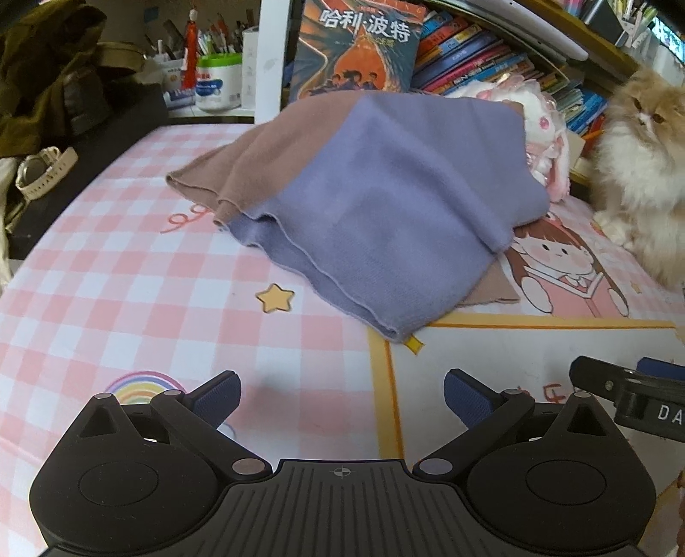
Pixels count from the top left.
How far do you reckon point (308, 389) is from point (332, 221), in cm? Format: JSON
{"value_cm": 14.3}
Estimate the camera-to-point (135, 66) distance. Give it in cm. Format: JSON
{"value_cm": 36.1}
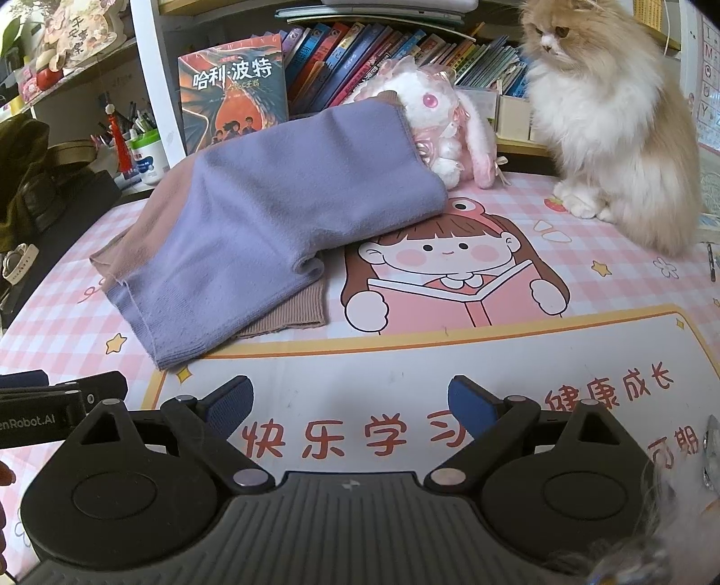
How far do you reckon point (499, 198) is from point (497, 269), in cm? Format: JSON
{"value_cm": 15.8}
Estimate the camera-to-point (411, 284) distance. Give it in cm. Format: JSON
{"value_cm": 28.3}
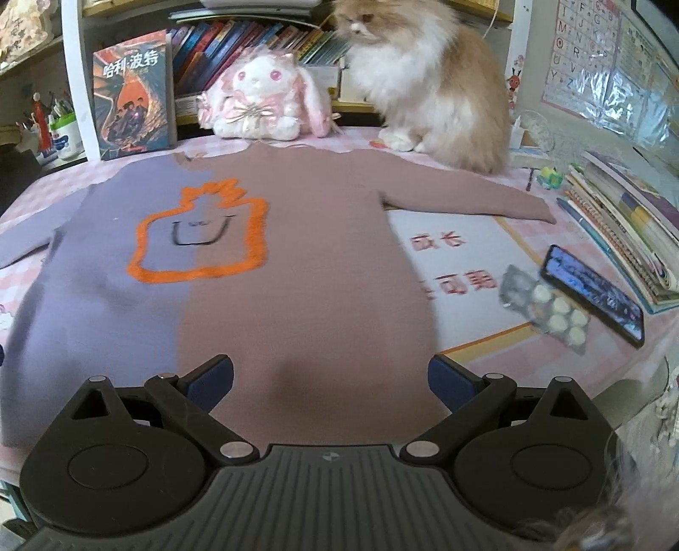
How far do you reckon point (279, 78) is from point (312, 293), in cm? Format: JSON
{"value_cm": 39.5}
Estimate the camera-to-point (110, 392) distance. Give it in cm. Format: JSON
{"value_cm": 6.9}
